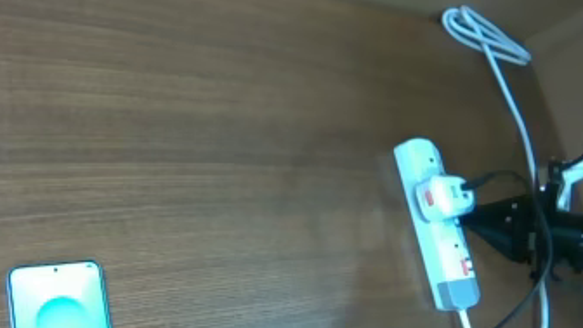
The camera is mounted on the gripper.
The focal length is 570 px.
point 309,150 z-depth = 62cm
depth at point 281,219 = 56cm
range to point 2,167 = 41cm
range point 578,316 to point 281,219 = 51cm
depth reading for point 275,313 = 51cm
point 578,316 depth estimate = 82cm
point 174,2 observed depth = 58cm
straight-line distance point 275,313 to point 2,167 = 27cm
